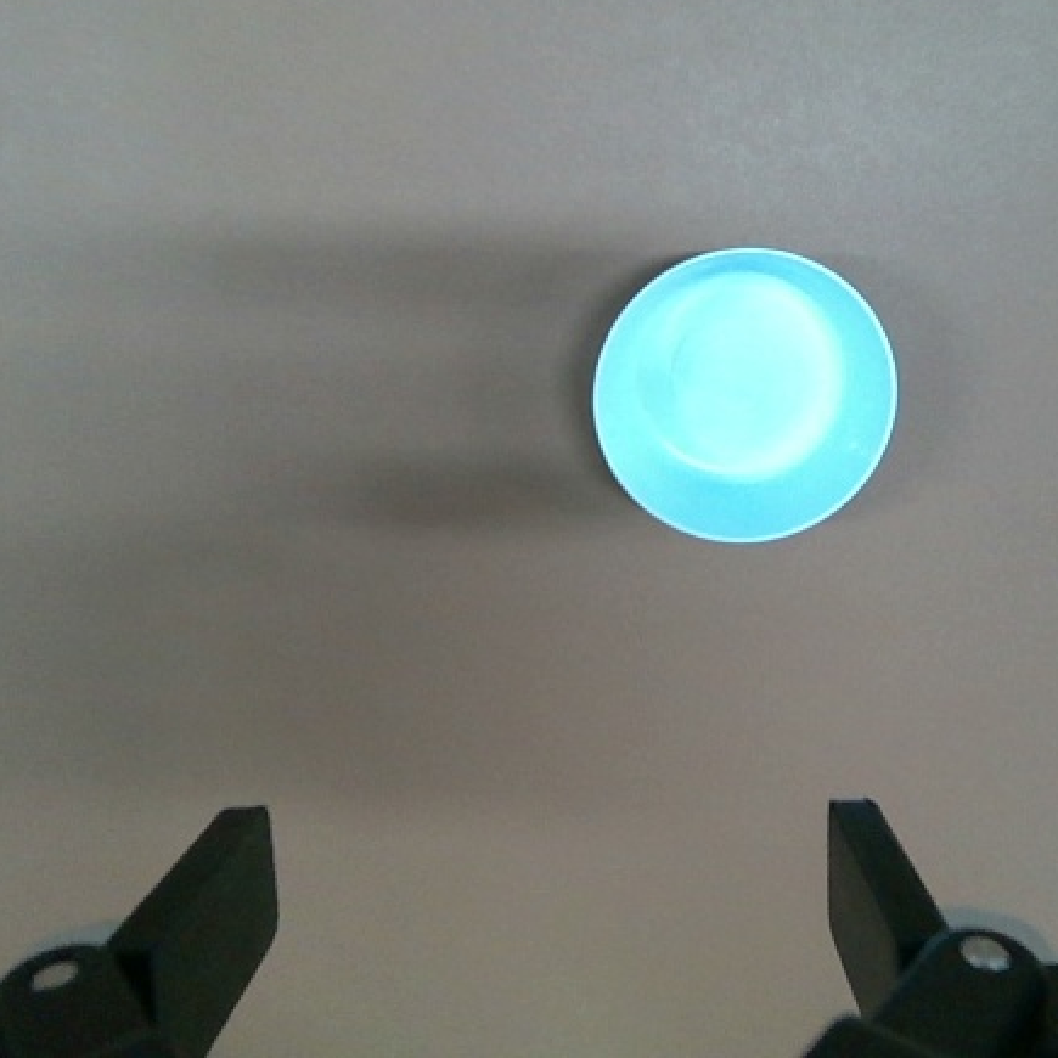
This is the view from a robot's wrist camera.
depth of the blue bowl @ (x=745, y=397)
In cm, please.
42.0
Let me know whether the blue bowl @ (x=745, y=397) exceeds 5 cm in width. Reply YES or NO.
YES
